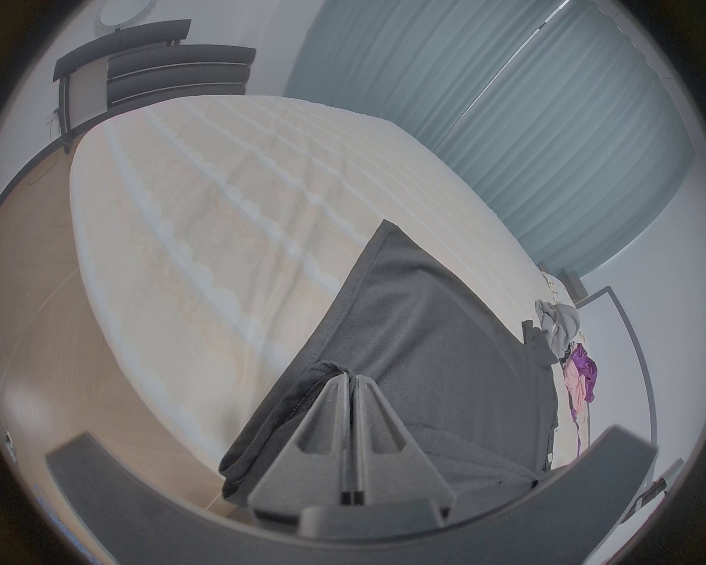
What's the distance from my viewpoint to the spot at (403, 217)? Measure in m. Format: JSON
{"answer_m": 0.297}

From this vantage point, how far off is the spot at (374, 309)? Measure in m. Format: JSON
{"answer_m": 0.172}

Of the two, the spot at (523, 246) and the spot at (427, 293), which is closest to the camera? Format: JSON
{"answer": "spot at (427, 293)"}

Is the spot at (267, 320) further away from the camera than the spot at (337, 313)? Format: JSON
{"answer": false}

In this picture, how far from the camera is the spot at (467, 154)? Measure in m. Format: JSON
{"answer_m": 1.113}

